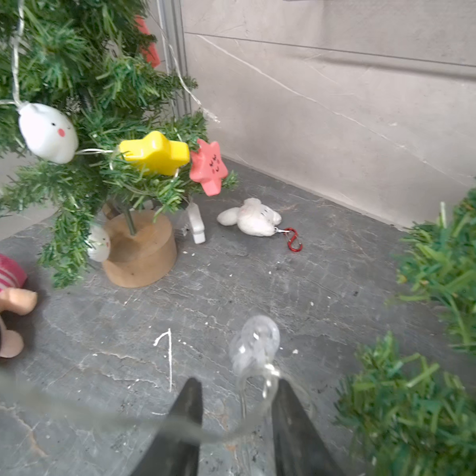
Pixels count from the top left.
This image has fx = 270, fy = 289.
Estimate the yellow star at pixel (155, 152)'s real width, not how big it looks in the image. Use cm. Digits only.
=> 3
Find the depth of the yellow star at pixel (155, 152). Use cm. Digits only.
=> 22
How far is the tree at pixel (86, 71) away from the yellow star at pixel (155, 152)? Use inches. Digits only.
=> 3
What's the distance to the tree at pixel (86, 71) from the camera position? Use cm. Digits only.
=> 20
